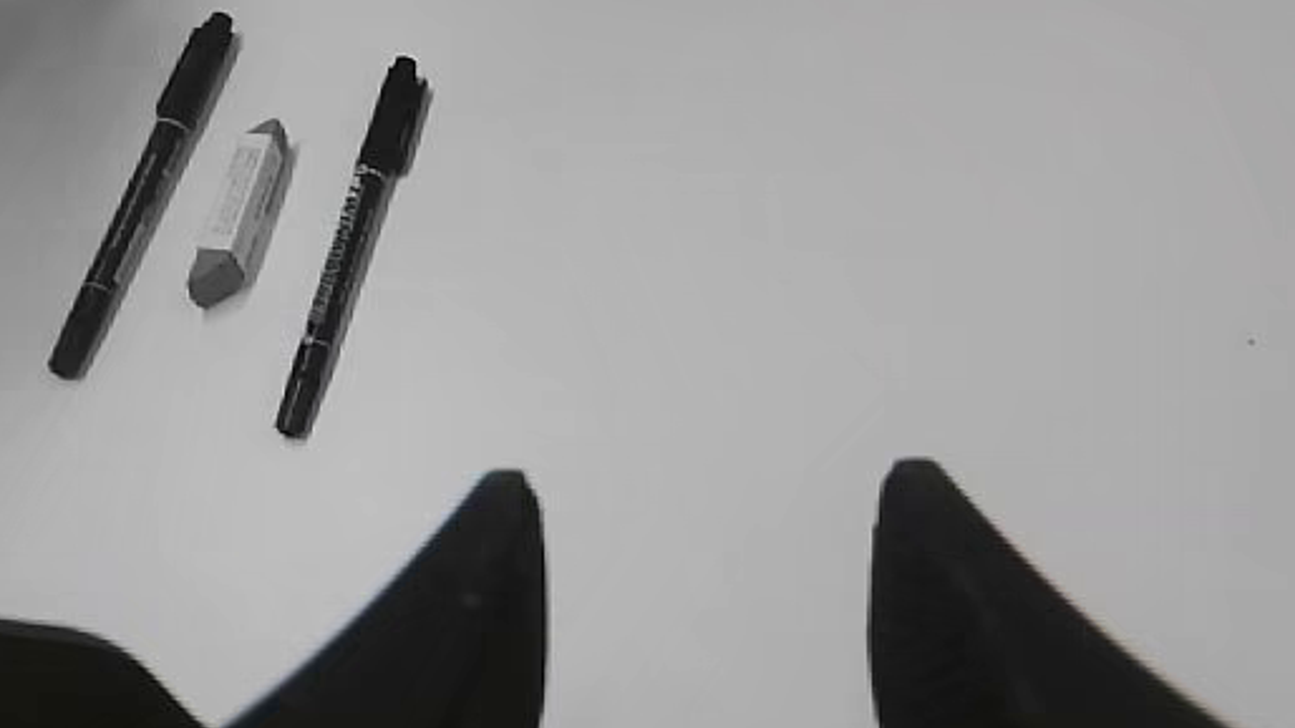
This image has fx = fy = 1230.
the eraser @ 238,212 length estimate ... 63 mm
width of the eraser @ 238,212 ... 20 mm
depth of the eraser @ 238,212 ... 375 mm
